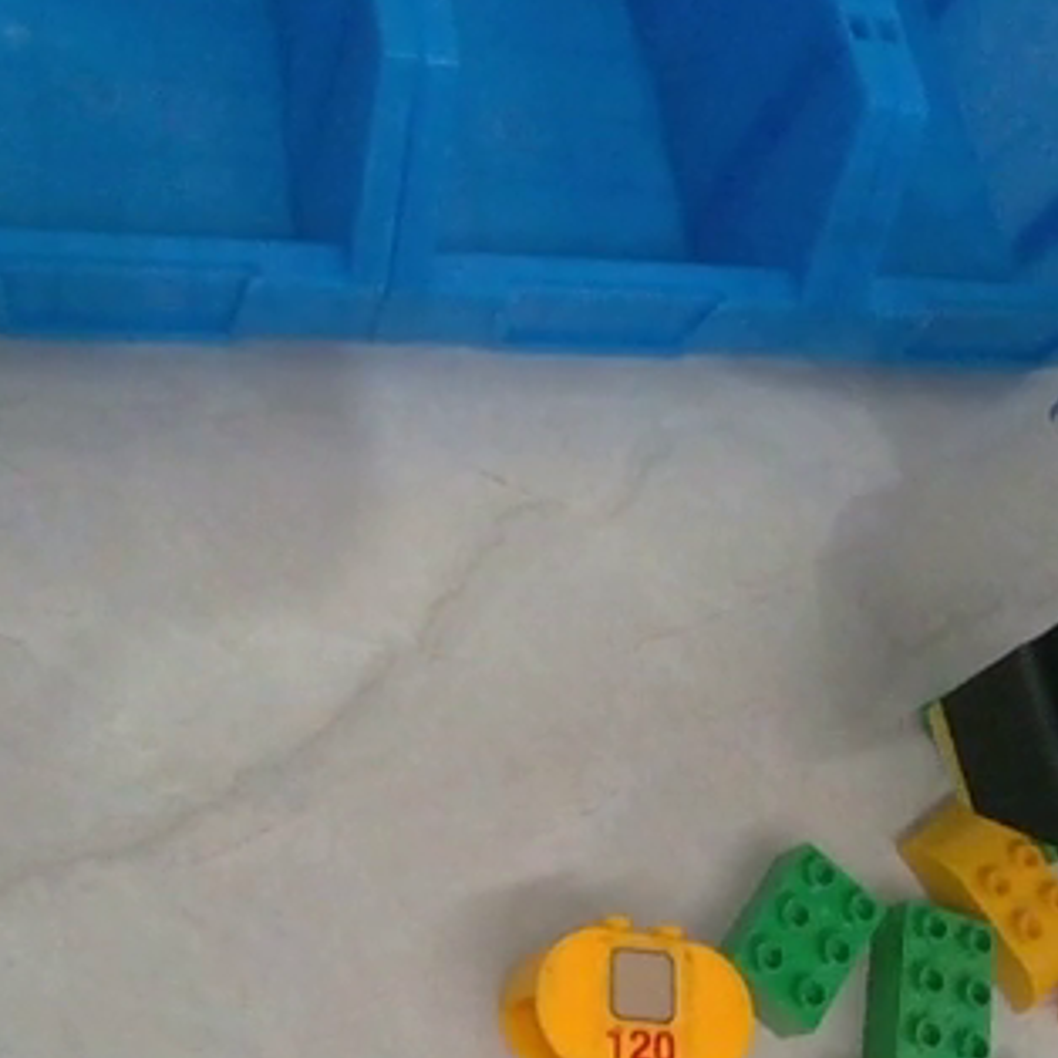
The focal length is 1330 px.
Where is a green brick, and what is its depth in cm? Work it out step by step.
Pixel: (803, 924)
Opposite edges: (744, 908), (846, 973)
Size in the image = √((846 - 744)² + (973 - 908)²) = 121 px
True size ≈ 3.4 cm
Distance from the camera = focal length × true size / size in the image = 1330 × 3.4 / 121 = 37.4 cm
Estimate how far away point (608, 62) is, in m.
0.53
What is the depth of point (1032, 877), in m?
0.42
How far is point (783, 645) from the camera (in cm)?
45.2
